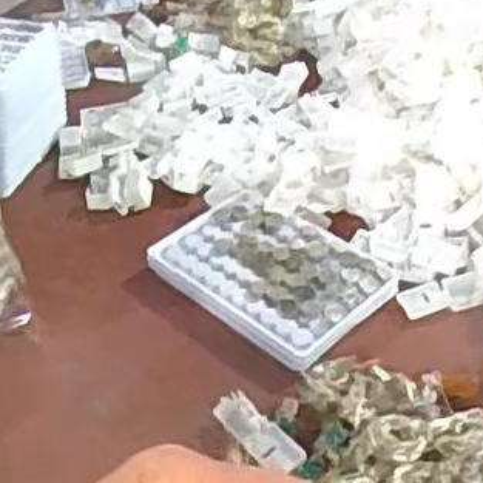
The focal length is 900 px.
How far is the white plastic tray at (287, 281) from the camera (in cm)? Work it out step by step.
Endpoints: (147, 251), (397, 291)
Real size ~ 15.8 cm
Size in pixels = sqrt((397 - 147)**2 + (291 - 251)**2) = 253 px
Depth = focal length * real size / size in pixels = 900 * 15.8 / 253 = 56.2 cm
